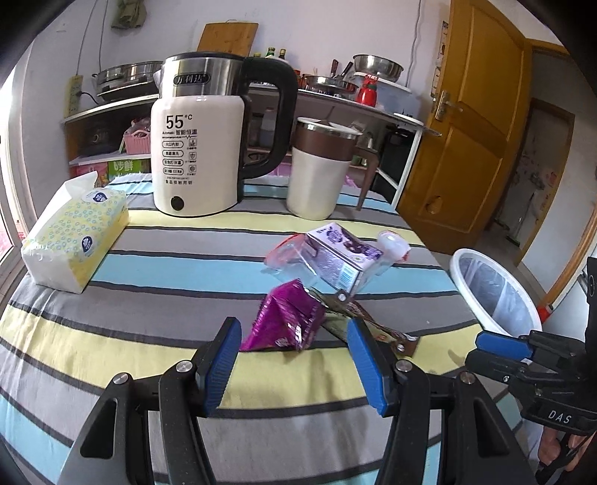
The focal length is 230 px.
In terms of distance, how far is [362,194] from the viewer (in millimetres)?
307

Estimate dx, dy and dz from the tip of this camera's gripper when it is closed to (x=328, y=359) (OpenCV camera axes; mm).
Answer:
(25, 41, 33)

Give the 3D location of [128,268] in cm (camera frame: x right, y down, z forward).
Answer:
(-17.3, 0.8, 19.1)

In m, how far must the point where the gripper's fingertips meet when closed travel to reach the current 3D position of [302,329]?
0.011

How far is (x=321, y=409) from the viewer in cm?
13.1

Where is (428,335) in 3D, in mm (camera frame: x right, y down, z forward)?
(133, 75, 193)

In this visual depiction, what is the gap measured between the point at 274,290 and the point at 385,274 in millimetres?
160

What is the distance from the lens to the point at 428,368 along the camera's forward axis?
0.538 ft

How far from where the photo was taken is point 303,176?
0.286m

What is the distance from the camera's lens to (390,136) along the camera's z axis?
1118 millimetres

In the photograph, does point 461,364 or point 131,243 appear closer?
point 461,364

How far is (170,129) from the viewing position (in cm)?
20.6

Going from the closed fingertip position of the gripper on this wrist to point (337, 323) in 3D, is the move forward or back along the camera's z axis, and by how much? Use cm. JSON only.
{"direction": "forward", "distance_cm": 4.6}

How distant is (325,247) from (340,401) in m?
0.136

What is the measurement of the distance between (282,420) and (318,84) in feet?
3.424

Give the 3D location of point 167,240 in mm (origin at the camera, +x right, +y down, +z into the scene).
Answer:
(-149, -23, 235)

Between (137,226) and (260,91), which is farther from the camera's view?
(260,91)

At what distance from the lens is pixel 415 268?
280mm

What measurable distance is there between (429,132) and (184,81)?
1.009 metres

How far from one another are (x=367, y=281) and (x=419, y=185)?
44.47 inches

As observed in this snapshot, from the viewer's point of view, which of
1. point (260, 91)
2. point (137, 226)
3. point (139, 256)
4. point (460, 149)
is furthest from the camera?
point (460, 149)

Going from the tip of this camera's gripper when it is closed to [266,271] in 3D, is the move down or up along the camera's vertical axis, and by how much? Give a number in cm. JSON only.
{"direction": "up", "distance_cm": 2.4}

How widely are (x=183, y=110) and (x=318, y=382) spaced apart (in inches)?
11.70

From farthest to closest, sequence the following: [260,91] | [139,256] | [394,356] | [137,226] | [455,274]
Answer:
[260,91] → [455,274] → [137,226] → [139,256] → [394,356]

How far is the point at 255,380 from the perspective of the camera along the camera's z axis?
0.462 feet

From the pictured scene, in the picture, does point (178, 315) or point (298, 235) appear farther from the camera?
point (298, 235)

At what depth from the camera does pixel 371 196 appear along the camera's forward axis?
1.490 ft
